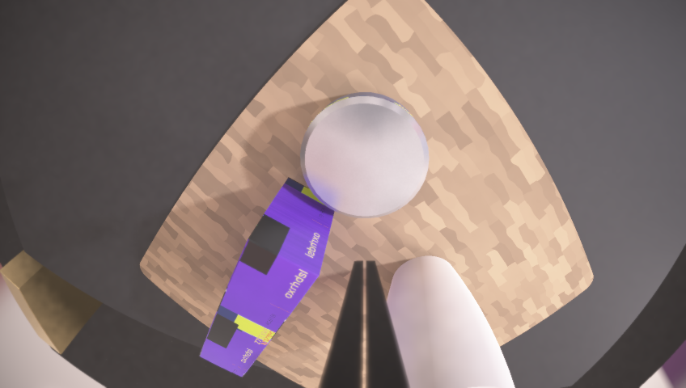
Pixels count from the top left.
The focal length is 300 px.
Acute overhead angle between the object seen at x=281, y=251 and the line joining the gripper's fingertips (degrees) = 58
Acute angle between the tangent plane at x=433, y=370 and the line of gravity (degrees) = 1
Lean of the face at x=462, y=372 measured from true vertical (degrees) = 1
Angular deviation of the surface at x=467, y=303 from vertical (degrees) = 8
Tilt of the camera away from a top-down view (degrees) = 26
